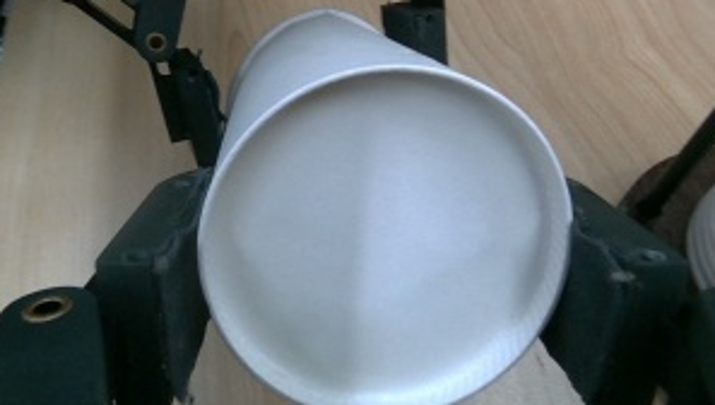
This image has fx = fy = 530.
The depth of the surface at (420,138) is 8cm.
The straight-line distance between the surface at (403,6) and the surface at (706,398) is 12cm.
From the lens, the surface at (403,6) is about 15cm away.
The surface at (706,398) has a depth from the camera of 7cm.
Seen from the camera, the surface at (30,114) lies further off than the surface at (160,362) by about 17cm.
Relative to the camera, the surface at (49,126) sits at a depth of 24cm.
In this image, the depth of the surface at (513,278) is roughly 8cm.
